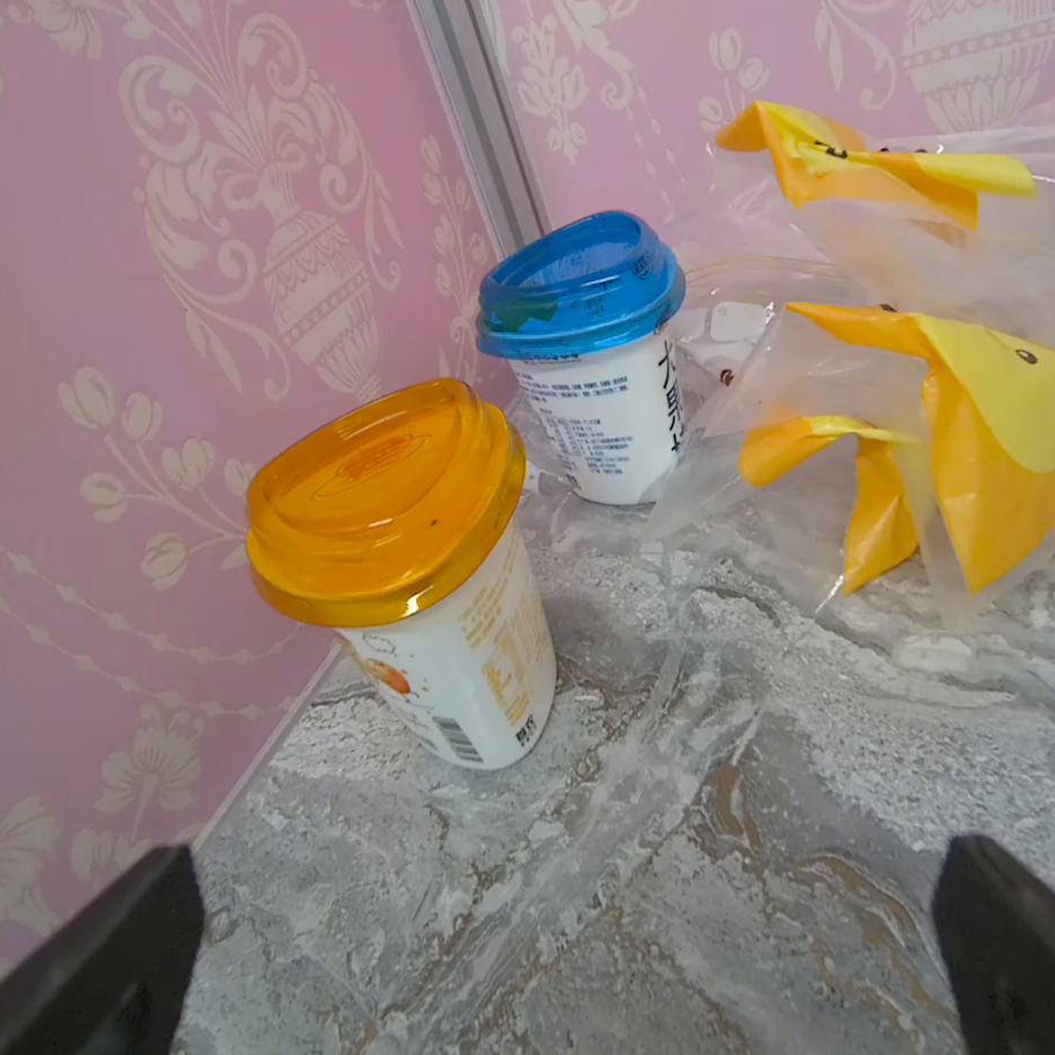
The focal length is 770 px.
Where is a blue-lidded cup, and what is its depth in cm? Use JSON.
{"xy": [583, 299], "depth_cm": 31.6}
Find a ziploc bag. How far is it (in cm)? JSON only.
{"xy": [1002, 399], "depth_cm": 23.5}
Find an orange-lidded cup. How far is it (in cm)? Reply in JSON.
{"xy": [386, 550], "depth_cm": 21.7}
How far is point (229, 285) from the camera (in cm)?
38.8
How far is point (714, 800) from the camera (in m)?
0.243
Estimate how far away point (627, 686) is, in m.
0.290
